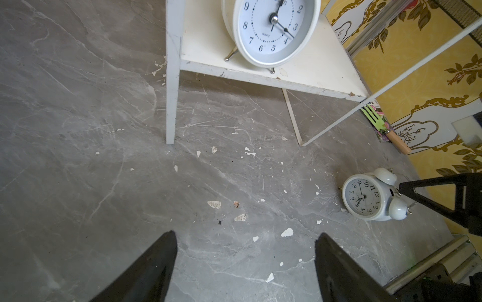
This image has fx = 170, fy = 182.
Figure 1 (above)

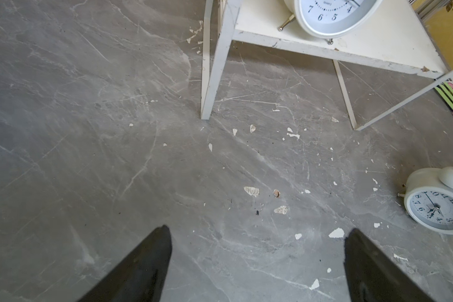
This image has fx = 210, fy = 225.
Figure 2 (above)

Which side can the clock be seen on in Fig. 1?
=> right
